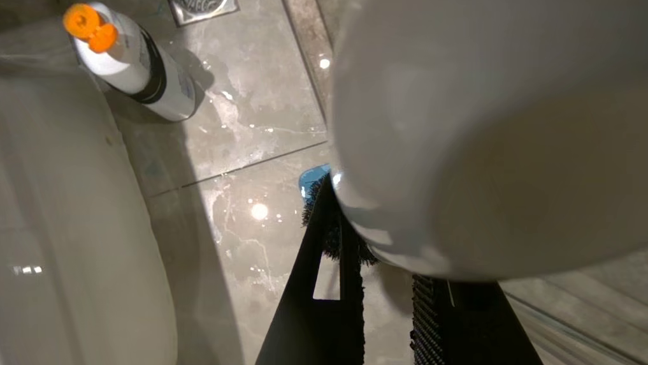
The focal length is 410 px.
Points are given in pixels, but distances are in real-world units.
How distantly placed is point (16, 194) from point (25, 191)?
0.030 metres

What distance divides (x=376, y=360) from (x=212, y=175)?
390mm

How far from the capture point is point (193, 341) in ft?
2.109

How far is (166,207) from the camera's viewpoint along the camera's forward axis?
64.6 cm

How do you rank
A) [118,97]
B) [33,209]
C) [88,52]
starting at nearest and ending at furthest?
[33,209]
[88,52]
[118,97]

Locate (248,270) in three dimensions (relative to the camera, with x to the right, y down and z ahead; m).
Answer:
(-0.120, 0.139, 0.651)

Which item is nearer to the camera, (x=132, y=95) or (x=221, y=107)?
(x=132, y=95)

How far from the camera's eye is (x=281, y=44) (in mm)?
669

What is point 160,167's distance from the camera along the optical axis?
64.7 cm

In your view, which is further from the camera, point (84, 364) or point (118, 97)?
point (118, 97)

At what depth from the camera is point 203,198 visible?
0.650 meters

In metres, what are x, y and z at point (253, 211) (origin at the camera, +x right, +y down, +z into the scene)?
(-0.112, 0.046, 0.655)

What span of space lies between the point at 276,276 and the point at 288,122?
0.246m

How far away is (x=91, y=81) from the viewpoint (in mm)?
637

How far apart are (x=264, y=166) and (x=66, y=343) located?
1.296 ft

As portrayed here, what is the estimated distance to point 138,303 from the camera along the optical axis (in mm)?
538

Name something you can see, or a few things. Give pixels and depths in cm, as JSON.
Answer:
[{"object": "orange cap", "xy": [83, 22], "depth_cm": 38.9}]

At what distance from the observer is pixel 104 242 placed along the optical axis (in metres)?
0.494
